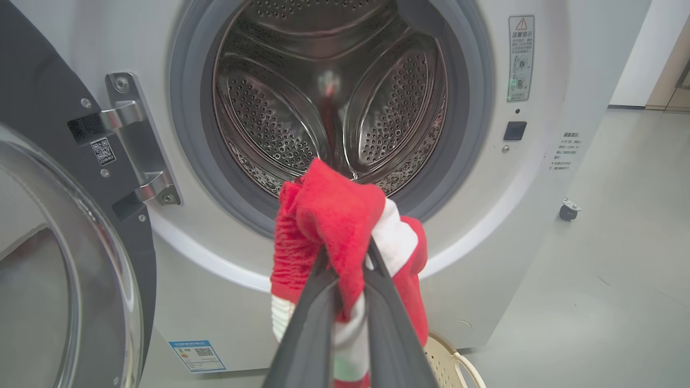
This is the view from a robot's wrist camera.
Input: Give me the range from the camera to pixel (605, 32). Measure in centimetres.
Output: 21.7
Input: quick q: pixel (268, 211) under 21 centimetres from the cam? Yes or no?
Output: no
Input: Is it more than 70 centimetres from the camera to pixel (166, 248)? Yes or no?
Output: no
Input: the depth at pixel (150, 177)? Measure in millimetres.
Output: 252
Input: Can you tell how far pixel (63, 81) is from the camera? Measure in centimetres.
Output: 16.6
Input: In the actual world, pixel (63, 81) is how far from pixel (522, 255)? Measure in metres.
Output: 0.500
